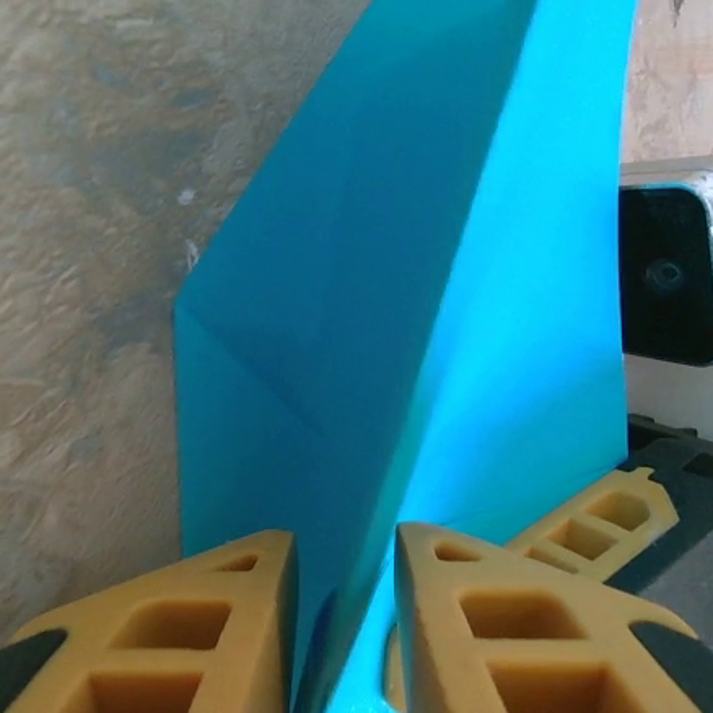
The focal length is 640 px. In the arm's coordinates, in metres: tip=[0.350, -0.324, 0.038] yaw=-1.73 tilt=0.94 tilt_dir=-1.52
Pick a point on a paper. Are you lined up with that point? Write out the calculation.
Paper: pixel (440, 261)
Spot straight below the gripper: (340, 551)
Gap right in the picture ≈ 0.012 m
Gap up in the picture ≈ 0.043 m
Picture right, in the arm's axes = (cos(yaw), sin(yaw)) = (cos(-1.73), sin(-1.73)) = (-0.159, -0.987)
Picture up, in the arm's axes = (-sin(yaw), cos(yaw)) = (0.987, -0.159)
Move = gap right × picture right + gap up × picture up = 0.012 × (-0.159, -0.987) + 0.043 × (0.987, -0.159) = (0.041, -0.019) m
Goal = tip + move = (0.350, -0.324) + (0.041, -0.019) = (0.391, -0.343) m
Distance to move = √(0.041² + (-0.019)²) = 0.045 m
Lined up (within 0.02 m)? 0.045 ≥ 0.02, so no
